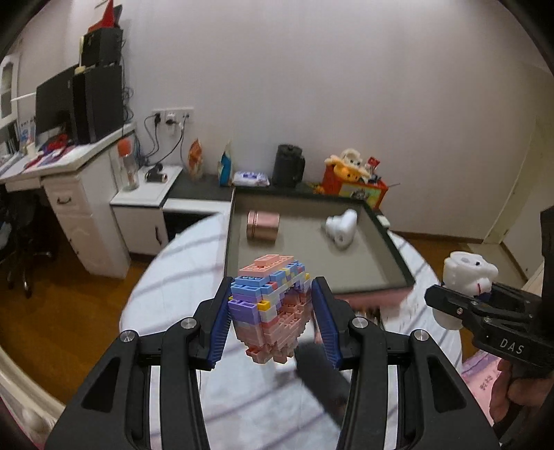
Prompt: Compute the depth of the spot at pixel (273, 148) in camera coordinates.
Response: approx. 113.0 cm

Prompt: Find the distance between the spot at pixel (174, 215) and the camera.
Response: approx. 93.8 cm

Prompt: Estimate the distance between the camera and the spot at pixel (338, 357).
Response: approx. 6.4 cm

